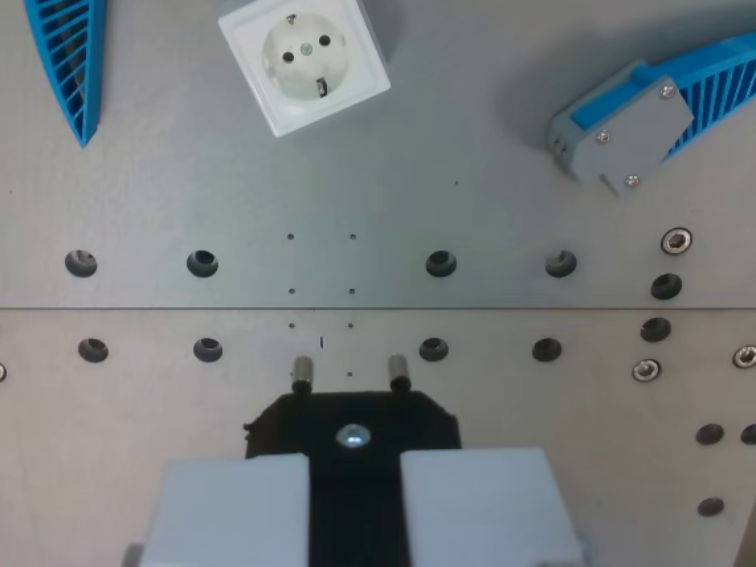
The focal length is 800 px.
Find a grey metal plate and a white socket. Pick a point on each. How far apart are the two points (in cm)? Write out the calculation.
Grey metal plate: pixel (43, 474), depth ≈ 54.5 cm
White socket: pixel (301, 37), depth ≈ 37.8 cm
Difference in the image plane ≈ 30.9 cm
Depth difference = 54.5 − 37.8 = 16.7 cm
Total distance = √(difference in the image plane² + depth difference²) = √(30.9² + 16.7²) = 35.1 cm
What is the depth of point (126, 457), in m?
0.539
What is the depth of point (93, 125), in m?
0.419
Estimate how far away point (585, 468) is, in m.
0.551
